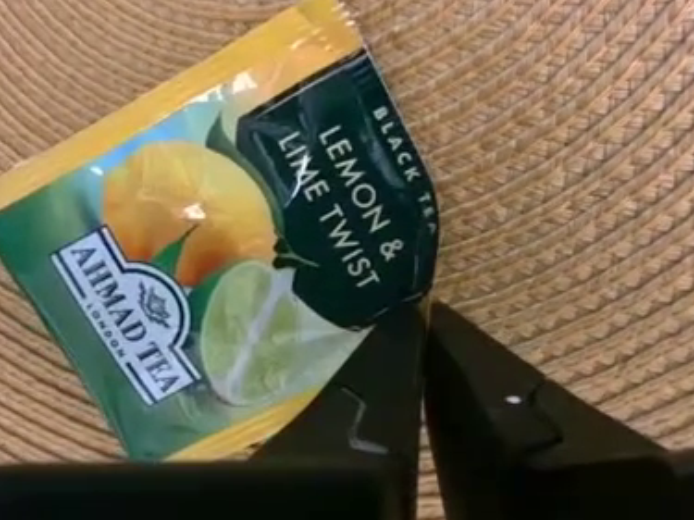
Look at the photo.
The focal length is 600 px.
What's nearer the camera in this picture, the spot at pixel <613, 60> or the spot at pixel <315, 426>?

The spot at pixel <315, 426>

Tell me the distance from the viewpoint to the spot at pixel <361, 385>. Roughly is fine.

74 millimetres

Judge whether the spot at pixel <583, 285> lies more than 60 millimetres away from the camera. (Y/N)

Y

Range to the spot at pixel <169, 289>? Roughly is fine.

110 millimetres

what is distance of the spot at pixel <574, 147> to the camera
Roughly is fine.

98 millimetres

